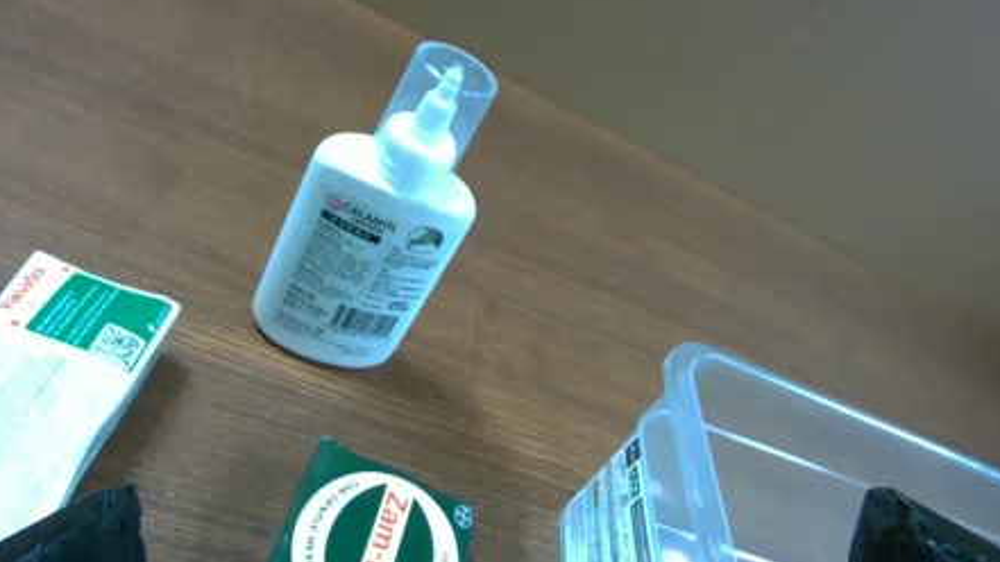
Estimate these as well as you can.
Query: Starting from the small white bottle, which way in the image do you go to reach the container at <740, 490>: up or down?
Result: down
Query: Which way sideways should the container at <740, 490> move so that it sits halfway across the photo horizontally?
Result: left
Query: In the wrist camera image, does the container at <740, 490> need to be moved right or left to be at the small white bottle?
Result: left
